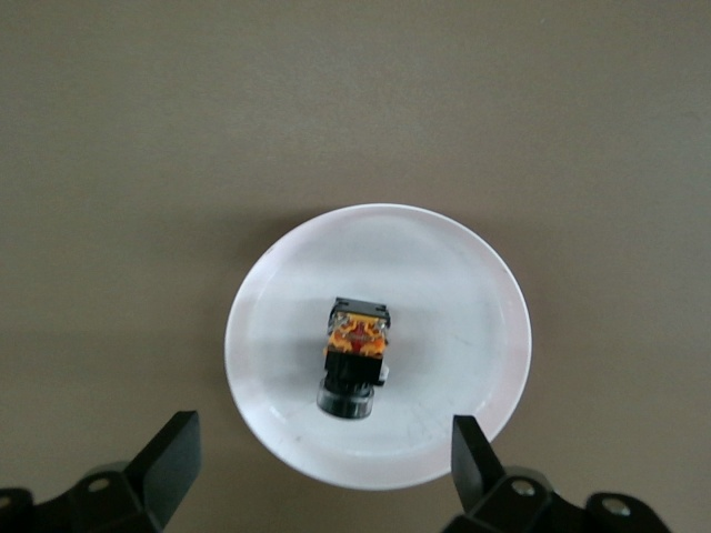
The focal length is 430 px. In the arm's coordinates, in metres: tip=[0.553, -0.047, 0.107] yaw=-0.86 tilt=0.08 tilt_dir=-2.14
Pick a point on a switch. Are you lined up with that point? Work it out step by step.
Switch: at (356, 360)
Spot straight below the gripper: (334, 345)
Error right in the image ≈ 0.012 m
Error up in the image ≈ -0.009 m
Image right, in the arm's axes = (cos(yaw), sin(yaw)) = (cos(-0.86), sin(-0.86)) = (0.652, -0.758)
Image up, in the arm's axes = (-sin(yaw), cos(yaw)) = (0.758, 0.652)
Move = error right × image right + error up × image up = 0.012 × (0.652, -0.758) + (-0.009) × (0.758, 0.652) = (0.001, -0.015) m
New position = tip + move = (0.553, -0.047) + (0.001, -0.015) = (0.554, -0.062) m
Distance to move = √(0.001² + (-0.015)²) = 0.015 m
Lined up (within 0.02 m)? 0.015 < 0.02, so yes
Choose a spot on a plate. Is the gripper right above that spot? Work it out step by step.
Plate: at (467, 289)
Spot straight below the gripper: (334, 345)
Error right in the image ≈ 0.082 m
Error up in the image ≈ 0.026 m
Image right, in the arm's axes = (cos(yaw), sin(yaw)) = (cos(-0.86), sin(-0.86)) = (0.652, -0.758)
Image up, in the arm's axes = (-sin(yaw), cos(yaw)) = (0.758, 0.652)
Move = error right × image right + error up × image up = 0.082 × (0.652, -0.758) + 0.026 × (0.758, 0.652) = (0.073, -0.045) m
New position = tip + move = (0.553, -0.047) + (0.073, -0.045) = (0.626, -0.092) m
Distance to move = √(0.073² + (-0.045)²) = 0.086 m
Lined up (within 0.02 m)? 0.086 ≥ 0.02, so no
